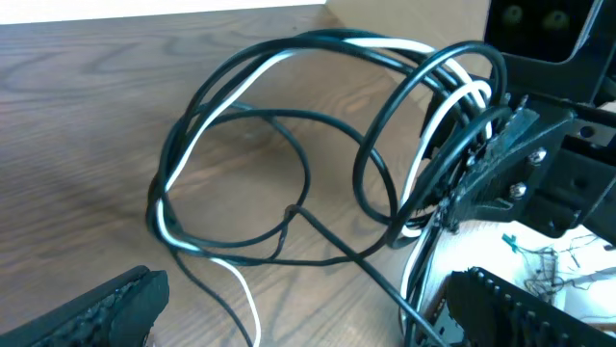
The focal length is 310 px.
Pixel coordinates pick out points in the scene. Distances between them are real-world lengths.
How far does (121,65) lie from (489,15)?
1.734 feet

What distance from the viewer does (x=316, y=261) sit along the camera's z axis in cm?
47.7

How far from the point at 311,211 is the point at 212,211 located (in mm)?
163

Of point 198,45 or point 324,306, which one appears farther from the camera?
point 198,45

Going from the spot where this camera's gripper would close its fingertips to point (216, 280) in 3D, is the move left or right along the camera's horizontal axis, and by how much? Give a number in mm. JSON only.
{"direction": "left", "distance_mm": 119}

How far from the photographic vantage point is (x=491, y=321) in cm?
8.3

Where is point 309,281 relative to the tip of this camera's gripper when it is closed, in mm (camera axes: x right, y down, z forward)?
(0, 124, 362)

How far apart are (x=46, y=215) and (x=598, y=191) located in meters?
0.48

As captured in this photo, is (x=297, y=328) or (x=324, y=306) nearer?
(x=297, y=328)

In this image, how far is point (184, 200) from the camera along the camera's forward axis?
432 millimetres

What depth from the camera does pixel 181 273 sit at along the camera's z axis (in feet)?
1.26

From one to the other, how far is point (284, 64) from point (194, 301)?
517mm

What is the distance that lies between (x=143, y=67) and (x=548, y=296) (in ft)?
8.55

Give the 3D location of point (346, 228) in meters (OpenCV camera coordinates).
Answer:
(0.063, 0.095, 0.539)

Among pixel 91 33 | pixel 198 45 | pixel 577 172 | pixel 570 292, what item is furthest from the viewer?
pixel 570 292

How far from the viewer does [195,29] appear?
62.0 centimetres

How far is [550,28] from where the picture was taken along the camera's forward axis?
14.3 centimetres

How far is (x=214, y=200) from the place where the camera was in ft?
1.48

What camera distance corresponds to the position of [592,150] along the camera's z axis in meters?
0.16

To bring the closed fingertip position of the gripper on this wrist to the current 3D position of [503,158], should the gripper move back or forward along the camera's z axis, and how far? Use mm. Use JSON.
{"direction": "forward", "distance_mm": 38}

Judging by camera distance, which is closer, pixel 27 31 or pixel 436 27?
pixel 27 31

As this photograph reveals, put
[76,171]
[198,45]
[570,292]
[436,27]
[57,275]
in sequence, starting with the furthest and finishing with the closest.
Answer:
1. [570,292]
2. [436,27]
3. [198,45]
4. [76,171]
5. [57,275]

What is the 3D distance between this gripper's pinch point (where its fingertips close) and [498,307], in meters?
0.05

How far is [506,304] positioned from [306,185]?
0.47 meters

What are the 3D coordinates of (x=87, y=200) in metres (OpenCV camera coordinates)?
(-0.271, 0.032, 0.376)

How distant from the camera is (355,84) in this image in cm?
79.1

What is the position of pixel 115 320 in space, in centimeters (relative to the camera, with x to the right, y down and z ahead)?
(-4.9, 3.7, 7.9)
